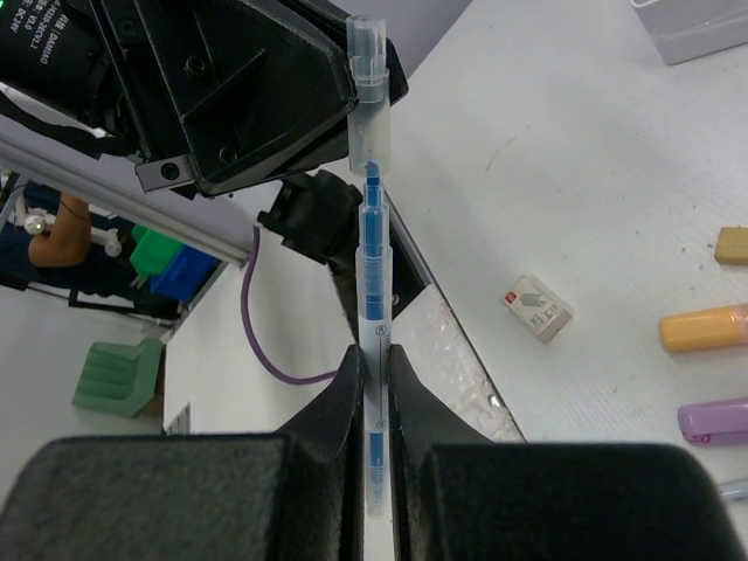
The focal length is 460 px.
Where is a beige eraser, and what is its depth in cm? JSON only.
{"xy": [731, 251], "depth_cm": 28.9}
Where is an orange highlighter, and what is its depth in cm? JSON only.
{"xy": [715, 327], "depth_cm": 27.7}
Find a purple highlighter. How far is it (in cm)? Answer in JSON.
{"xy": [715, 421], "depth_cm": 26.2}
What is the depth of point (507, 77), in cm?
51.5
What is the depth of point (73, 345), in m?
2.479
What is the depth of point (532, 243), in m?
0.414
